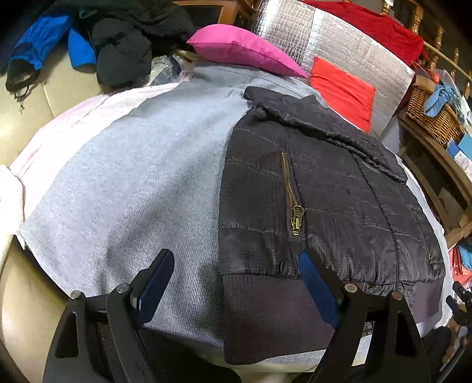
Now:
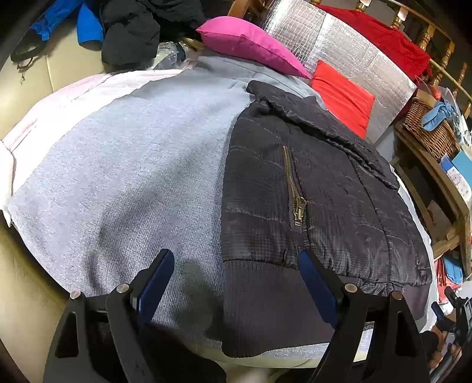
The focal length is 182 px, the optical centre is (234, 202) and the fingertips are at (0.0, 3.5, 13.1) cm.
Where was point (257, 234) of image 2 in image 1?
[252, 248]
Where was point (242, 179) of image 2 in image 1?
[238, 193]
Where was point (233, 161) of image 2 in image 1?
[228, 175]
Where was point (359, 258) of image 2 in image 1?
[363, 262]
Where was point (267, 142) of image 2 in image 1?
[264, 151]
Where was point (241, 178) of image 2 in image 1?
[236, 192]
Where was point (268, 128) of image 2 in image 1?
[265, 135]
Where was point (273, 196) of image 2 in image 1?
[269, 207]
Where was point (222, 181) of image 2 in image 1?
[219, 196]
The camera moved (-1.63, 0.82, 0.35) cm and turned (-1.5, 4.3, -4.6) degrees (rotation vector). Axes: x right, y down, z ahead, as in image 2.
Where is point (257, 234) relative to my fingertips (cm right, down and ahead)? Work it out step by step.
In image 1: (252, 248)
Lens distortion: small
Without the rotation = (252, 248) rotated by (1.5, -4.3, 4.6) degrees = (235, 244)
Parallax in x = 235 - 257 = -22 px
Pixels from centre = 235 - 234 = 1 px
Depth = (focal length * move right - pixels from centre * move ahead) / parallax = (182 * (-1.63) - 1 * 0.35) / (-22) = (-296.66 - 0.35) / (-22) = -297.01 / (-22) = 13.5 cm
Right of the camera = (x - centre x) * depth / focal length = (257 - 234) * 13.5 / 182 = 1.7 cm
Down from the camera = (y - centre y) * depth / focal length = (234 - 202) * 13.5 / 182 = 2.4 cm
From the fingertips = (right, down, depth) - fingertips = (1.7, 2.4, 13.5) - (0.0, 3.5, 13.1) = (1.7, -1.1, 0.4) cm
Between the fingers? maybe
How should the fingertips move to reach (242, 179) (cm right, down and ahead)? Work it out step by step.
In image 1: (238, 193)
Lens distortion: small
Without the rotation = (238, 193) rotated by (1.5, -4.3, 4.6) degrees = (225, 188)
Parallax in x = 225 - 242 = -17 px
Pixels from centre = 225 - 234 = -9 px
Depth = (focal length * move right - pixels from centre * move ahead) / parallax = (182 * (-1.63) - (-9) * 0.35) / (-17) = (-296.66 - (-3.15)) / (-17) = -293.51 / (-17) = 17.3 cm
Right of the camera = (x - centre x) * depth / focal length = (242 - 234) * 17.3 / 182 = 0.8 cm
Down from the camera = (y - centre y) * depth / focal length = (179 - 202) * 17.3 / 182 = -2.2 cm
From the fingertips = (right, down, depth) - fingertips = (0.8, -2.2, 17.3) - (0.0, 3.5, 13.1) = (0.8, -5.7, 4.2) cm
Between the fingers? no
